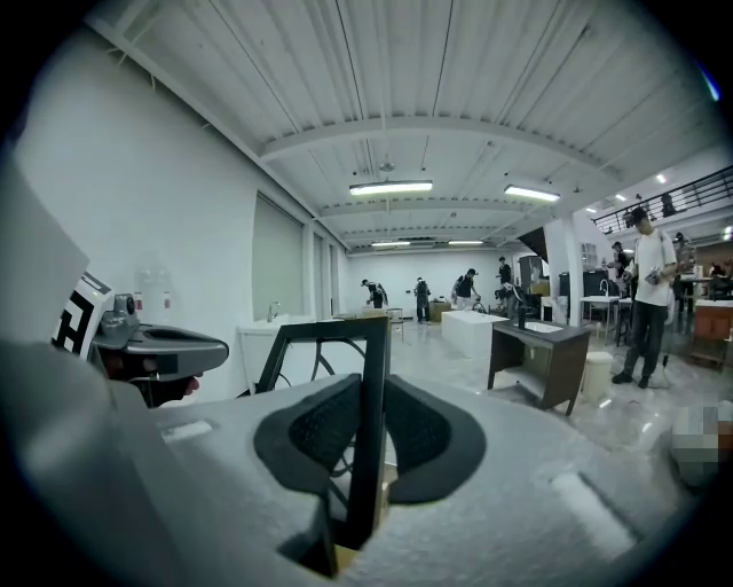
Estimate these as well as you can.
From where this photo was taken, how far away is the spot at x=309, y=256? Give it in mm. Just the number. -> 3418
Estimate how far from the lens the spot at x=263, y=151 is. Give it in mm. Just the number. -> 1532
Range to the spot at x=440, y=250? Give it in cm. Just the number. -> 479.1
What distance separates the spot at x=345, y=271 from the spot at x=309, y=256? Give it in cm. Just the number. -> 165.2
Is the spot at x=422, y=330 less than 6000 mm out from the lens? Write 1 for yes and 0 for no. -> 1
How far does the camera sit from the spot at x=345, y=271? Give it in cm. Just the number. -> 498.4
